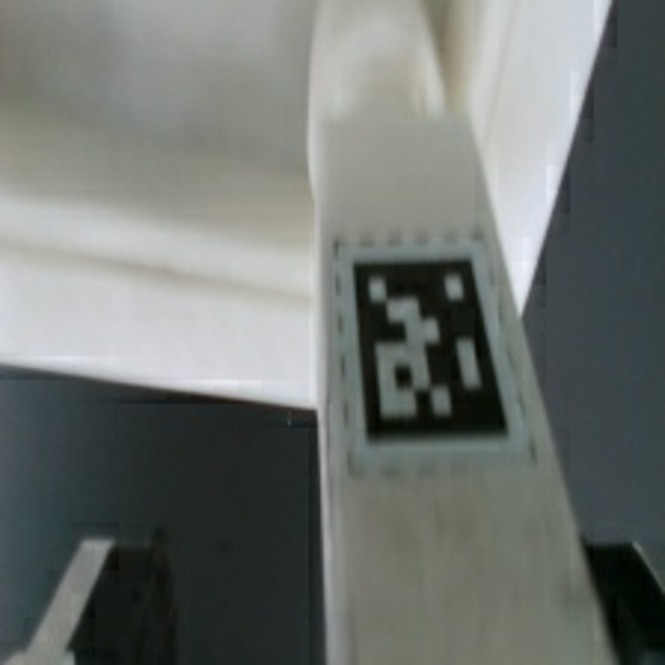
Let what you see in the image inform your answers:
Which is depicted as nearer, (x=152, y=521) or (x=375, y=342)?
(x=375, y=342)

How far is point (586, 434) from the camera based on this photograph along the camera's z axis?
0.680ft

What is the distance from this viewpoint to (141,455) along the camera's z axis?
202mm

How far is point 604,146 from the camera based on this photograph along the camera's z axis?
0.153 m

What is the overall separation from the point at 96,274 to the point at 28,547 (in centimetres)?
13.9

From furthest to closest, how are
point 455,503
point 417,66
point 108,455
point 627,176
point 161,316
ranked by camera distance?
point 108,455
point 627,176
point 161,316
point 417,66
point 455,503

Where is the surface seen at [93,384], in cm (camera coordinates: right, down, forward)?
(-9.6, 1.3, 18.5)

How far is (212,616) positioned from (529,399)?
0.709 feet

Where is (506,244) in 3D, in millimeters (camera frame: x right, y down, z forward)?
(47, -13, 130)

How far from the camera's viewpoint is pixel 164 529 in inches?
8.72

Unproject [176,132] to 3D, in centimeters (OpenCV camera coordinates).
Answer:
(-4.8, -3.3, 14.1)

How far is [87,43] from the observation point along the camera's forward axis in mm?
132

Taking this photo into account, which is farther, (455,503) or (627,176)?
(627,176)

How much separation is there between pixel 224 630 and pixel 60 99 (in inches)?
7.04

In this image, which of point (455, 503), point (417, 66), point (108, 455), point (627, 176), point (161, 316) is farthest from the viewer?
point (108, 455)

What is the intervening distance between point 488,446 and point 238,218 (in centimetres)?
8.1

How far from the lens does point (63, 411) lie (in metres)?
0.190

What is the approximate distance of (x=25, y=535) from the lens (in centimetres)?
21.9

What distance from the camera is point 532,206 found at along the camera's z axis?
125 mm

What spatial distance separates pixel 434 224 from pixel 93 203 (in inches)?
3.56

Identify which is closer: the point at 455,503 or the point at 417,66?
the point at 455,503

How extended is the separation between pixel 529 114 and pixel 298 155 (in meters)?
0.067

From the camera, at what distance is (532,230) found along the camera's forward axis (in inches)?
5.05
